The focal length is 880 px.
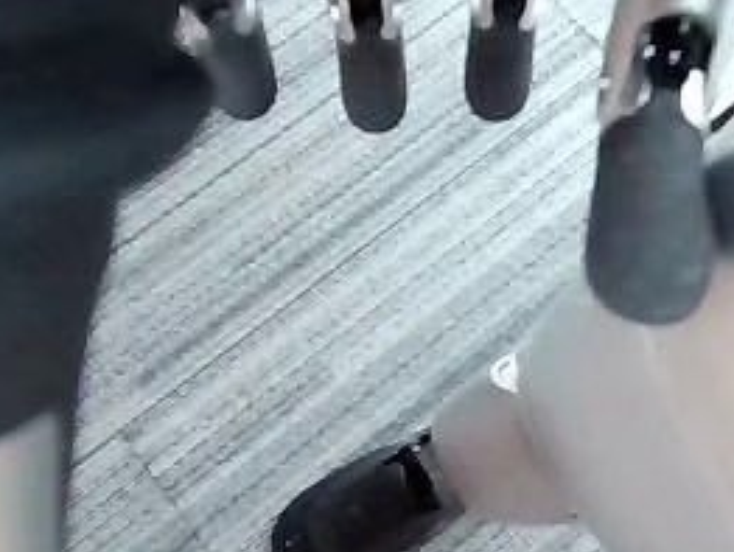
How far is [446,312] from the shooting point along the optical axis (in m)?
0.654

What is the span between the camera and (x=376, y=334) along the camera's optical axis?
2.122 feet

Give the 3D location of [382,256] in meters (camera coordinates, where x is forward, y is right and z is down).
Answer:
(0.667, 0.011, -0.014)

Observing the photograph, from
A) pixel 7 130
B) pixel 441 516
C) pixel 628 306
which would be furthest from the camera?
pixel 441 516

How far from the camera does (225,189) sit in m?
0.680

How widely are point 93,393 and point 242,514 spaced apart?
0.140m

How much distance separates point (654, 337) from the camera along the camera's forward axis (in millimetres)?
152

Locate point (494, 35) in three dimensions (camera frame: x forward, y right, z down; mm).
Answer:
(180, 25, -47)

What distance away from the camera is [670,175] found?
113 millimetres

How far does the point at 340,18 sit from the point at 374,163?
52.3 cm

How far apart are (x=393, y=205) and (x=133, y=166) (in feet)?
2.052

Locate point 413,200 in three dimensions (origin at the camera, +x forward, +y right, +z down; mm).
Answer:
(683, 35, -57)

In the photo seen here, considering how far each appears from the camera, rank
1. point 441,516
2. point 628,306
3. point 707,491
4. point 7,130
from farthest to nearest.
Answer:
point 441,516, point 707,491, point 628,306, point 7,130

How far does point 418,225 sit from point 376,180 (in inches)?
1.91

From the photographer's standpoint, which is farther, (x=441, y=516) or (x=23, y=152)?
(x=441, y=516)

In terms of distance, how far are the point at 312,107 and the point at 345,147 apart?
4.3cm

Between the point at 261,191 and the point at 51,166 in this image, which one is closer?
the point at 51,166

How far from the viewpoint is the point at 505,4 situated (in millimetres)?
174

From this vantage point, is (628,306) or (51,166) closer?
(51,166)

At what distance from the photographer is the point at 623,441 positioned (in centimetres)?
20.1

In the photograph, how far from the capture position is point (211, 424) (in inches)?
24.43

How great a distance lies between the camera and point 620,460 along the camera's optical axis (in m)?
0.208

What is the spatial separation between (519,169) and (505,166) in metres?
0.011
